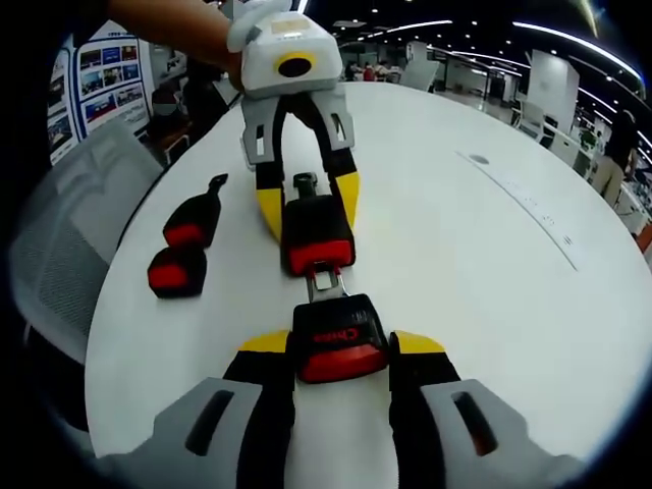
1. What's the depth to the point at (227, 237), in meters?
0.195 meters
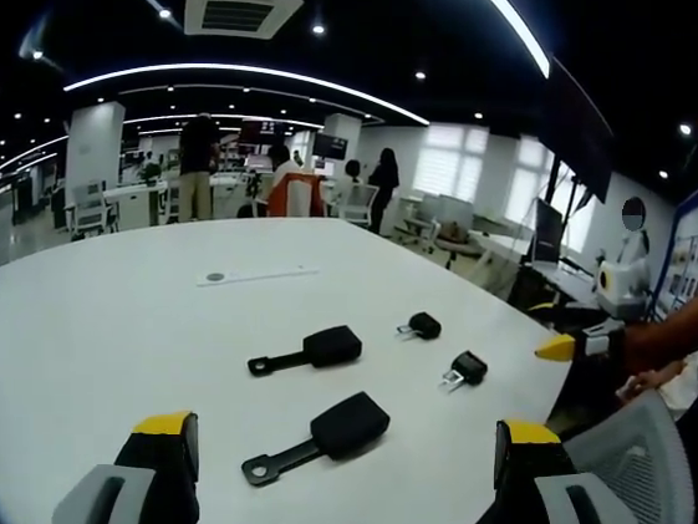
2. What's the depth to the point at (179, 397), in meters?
0.227 meters
